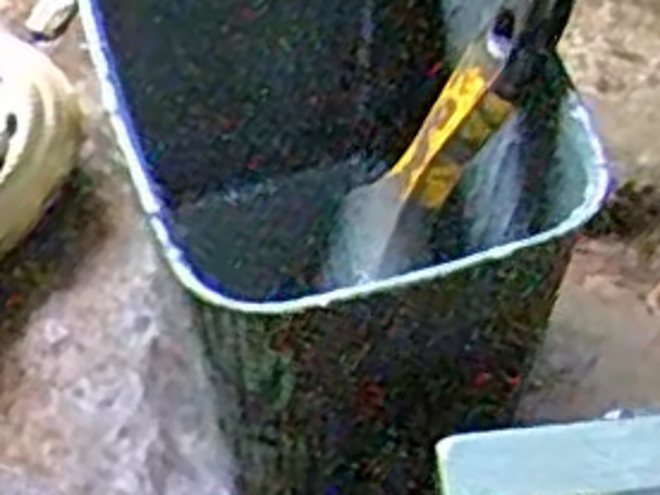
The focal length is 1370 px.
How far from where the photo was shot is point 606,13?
1.921ft

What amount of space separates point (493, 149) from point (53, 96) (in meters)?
0.220

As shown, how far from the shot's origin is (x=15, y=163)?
530 millimetres

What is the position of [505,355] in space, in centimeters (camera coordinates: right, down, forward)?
(6.1, 3.8, 47.7)

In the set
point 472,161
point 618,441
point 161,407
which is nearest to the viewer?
point 618,441

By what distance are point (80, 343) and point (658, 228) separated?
0.744ft

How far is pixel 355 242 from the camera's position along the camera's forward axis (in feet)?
1.474

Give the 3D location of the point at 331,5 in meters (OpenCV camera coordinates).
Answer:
(0.000, -0.077, 0.440)

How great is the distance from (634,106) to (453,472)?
0.275 metres

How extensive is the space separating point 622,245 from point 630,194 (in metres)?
0.022

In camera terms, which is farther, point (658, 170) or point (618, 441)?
point (658, 170)

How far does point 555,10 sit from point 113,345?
23.7cm

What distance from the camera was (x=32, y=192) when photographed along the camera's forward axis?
0.525 m

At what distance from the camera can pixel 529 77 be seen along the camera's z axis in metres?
0.382

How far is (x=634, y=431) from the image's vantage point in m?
0.333

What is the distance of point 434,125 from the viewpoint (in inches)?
16.26

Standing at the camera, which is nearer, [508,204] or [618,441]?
[618,441]

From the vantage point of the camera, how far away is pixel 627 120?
1.828 feet

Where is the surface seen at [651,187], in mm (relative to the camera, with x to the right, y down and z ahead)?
(129, -24, 542)

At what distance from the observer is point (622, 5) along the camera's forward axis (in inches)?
23.46

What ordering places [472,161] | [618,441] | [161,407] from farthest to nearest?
[161,407] → [472,161] → [618,441]

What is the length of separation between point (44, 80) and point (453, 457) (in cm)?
28.8

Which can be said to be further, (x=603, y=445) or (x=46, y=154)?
(x=46, y=154)
